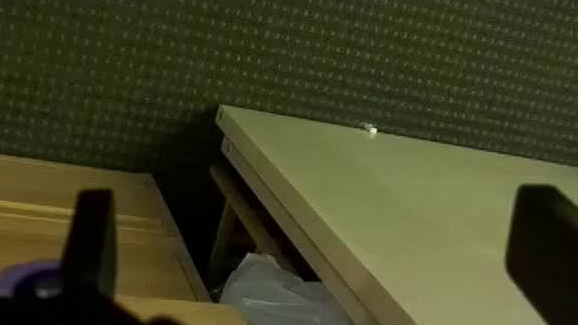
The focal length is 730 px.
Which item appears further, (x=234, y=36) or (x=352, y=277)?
(x=234, y=36)

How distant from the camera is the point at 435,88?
1.437 meters

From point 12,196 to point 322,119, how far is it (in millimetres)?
587

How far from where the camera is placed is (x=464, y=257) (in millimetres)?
919

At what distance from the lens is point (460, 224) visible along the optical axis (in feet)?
3.394

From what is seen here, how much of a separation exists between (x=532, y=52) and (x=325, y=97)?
1.403ft

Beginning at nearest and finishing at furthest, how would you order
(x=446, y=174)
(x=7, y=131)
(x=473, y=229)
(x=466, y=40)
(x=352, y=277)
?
(x=352, y=277)
(x=473, y=229)
(x=7, y=131)
(x=446, y=174)
(x=466, y=40)

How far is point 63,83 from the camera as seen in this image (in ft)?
3.815

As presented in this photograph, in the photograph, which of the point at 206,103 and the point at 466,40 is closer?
the point at 206,103

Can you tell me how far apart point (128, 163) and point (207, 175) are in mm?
150

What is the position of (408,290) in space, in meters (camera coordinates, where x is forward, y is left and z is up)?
(0.772, -0.118, -0.129)

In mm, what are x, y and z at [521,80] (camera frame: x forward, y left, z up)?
(1504, -444, 161)

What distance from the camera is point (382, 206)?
1009 millimetres

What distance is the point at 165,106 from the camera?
4.088 feet

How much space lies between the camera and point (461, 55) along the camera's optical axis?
142.9 cm

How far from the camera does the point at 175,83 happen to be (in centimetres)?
123.6

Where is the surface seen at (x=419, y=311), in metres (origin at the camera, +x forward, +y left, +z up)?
(0.733, -0.122, -0.142)

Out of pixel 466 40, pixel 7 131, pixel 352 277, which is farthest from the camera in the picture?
pixel 466 40

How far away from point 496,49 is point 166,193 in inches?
26.76

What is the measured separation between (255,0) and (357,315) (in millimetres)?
613

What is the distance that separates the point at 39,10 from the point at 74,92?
0.482 ft

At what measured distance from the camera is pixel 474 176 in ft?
4.316

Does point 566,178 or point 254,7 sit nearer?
point 254,7
